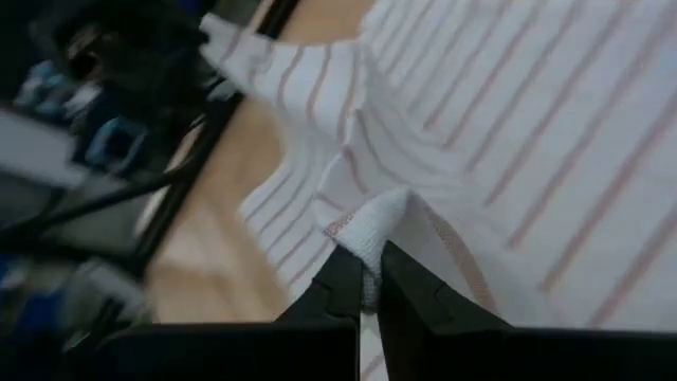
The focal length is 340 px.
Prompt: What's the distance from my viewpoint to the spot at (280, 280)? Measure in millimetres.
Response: 397 mm.

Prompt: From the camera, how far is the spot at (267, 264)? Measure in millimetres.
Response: 426 mm.

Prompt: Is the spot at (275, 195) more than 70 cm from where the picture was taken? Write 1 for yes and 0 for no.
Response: 0

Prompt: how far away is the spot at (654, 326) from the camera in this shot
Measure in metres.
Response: 0.180 m.

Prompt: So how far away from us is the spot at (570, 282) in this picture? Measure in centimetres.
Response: 21.0 cm.

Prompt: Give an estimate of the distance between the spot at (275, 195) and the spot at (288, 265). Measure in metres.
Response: 0.108 m.

